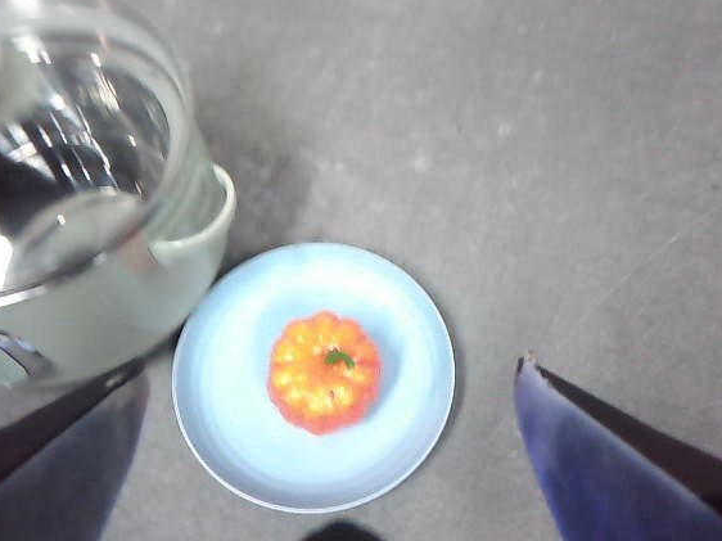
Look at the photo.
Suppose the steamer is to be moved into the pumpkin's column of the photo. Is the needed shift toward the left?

no

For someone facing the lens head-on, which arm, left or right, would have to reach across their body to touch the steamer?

left

